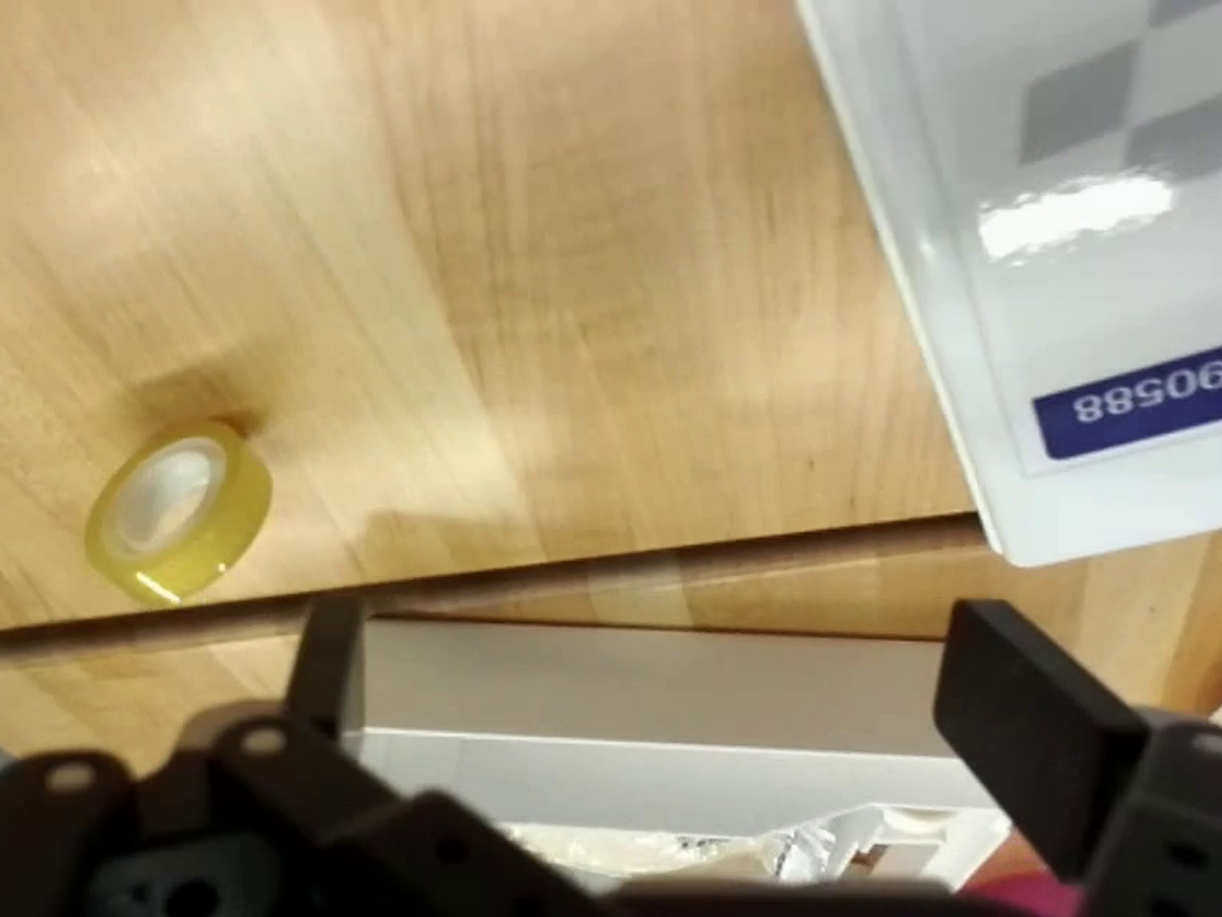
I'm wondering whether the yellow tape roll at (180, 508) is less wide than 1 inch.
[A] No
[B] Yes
[A]

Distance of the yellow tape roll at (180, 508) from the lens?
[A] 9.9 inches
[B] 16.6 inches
[A]

